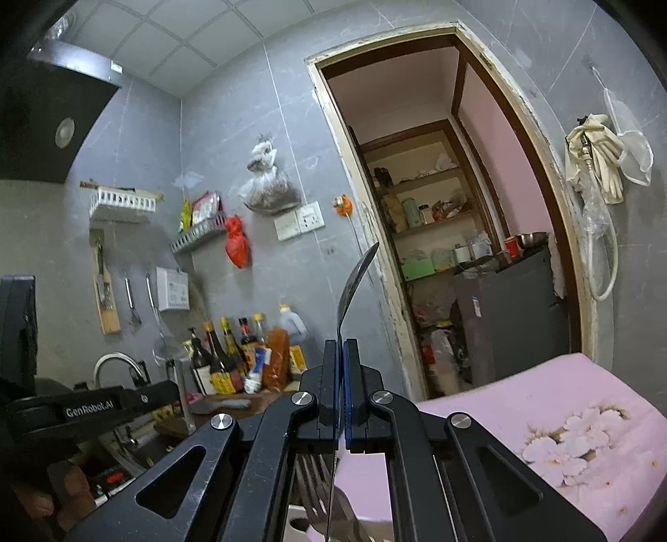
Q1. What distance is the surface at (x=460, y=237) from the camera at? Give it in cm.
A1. From where the picture was taken, the surface at (x=460, y=237) is about 192.4 centimeters away.

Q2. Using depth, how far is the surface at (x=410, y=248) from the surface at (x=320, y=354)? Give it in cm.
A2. The straight-line distance between the surface at (x=410, y=248) and the surface at (x=320, y=354) is 149.3 centimeters.

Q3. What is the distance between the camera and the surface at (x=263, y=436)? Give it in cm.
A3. The surface at (x=263, y=436) is at a depth of 6.2 centimeters.

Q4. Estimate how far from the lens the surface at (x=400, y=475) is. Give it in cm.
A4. Measured from the camera, the surface at (x=400, y=475) is 4.9 centimeters away.

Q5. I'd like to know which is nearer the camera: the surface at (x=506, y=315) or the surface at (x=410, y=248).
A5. Of the surface at (x=506, y=315) and the surface at (x=410, y=248), the one in front from the camera's view is the surface at (x=506, y=315).

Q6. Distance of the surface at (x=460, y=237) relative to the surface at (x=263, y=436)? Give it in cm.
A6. The distance of the surface at (x=263, y=436) from the surface at (x=460, y=237) is about 218.0 centimeters.

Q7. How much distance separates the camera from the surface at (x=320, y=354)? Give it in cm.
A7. Relative to the camera, the surface at (x=320, y=354) sits at a depth of 80.6 centimeters.

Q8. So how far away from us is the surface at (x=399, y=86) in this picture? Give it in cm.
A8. Relative to the camera, the surface at (x=399, y=86) sits at a depth of 157.2 centimeters.

